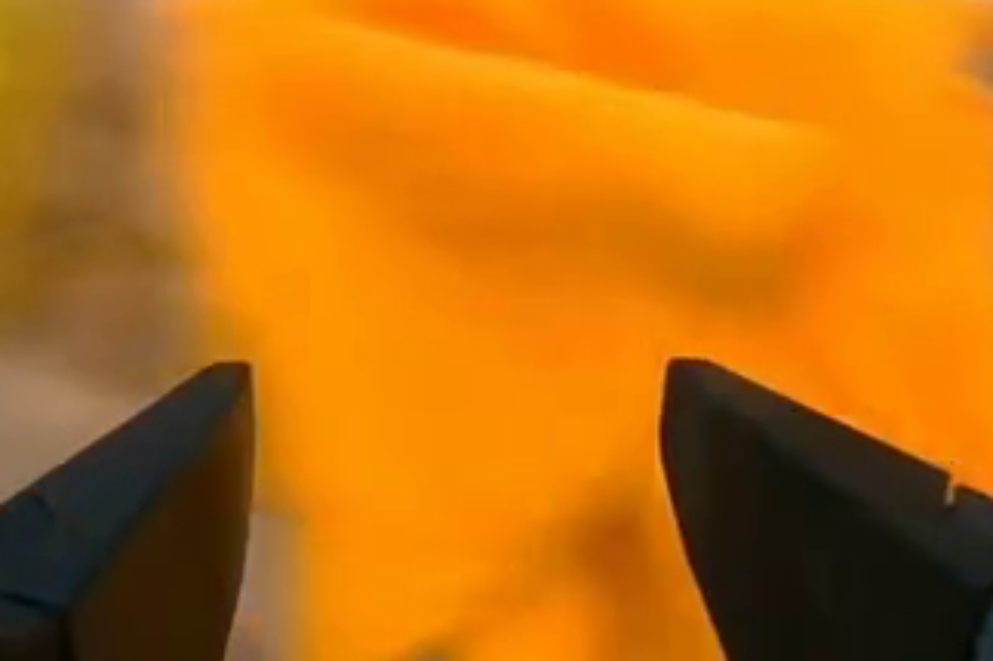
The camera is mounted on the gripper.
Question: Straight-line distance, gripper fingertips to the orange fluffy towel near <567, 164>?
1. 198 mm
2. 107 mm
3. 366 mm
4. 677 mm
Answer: 2

